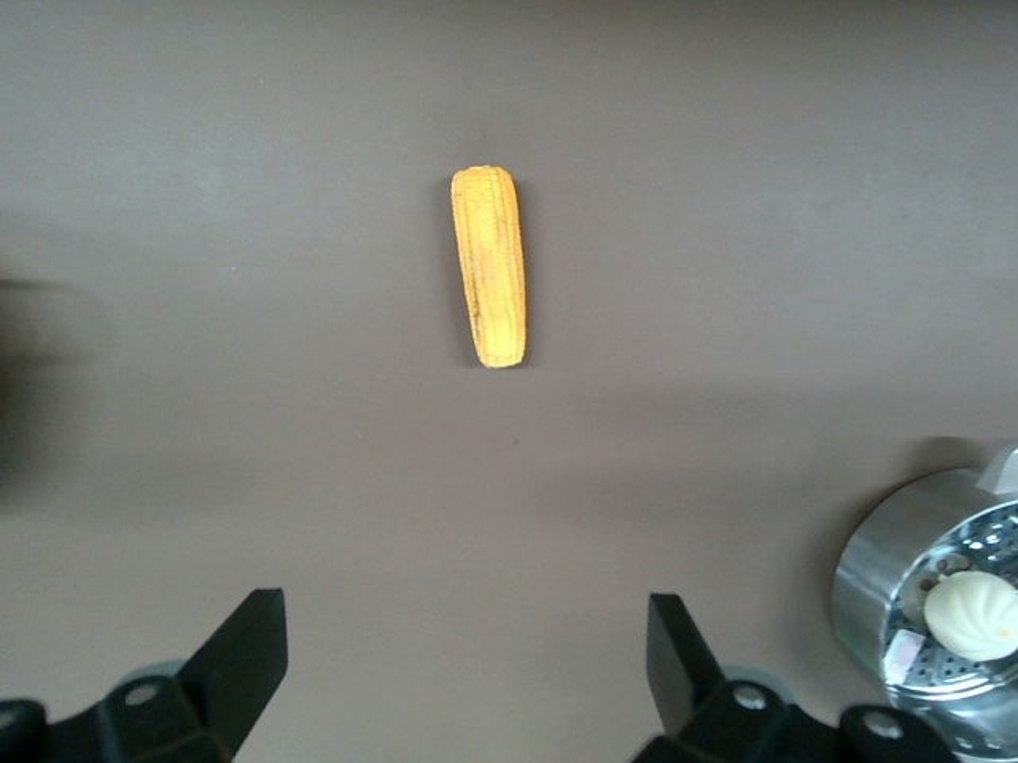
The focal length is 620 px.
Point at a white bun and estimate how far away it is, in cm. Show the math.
Location: (939, 612)
Edge pixels: (970, 571), (970, 660)
Size in pixels = 660 - 571 = 89 px
Real size ≈ 8.0 cm
Depth = focal length · real size / size in pixels = 620 · 8.0 / 89 = 55.7 cm
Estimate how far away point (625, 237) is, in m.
0.509
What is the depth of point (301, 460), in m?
0.538
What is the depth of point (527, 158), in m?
0.495
